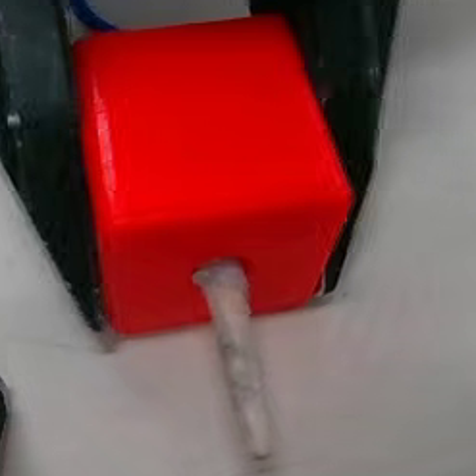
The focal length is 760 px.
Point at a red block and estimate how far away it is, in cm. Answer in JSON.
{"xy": [212, 157], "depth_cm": 8.8}
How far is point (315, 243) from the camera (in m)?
0.094
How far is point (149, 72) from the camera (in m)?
0.093
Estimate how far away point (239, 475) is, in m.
0.101
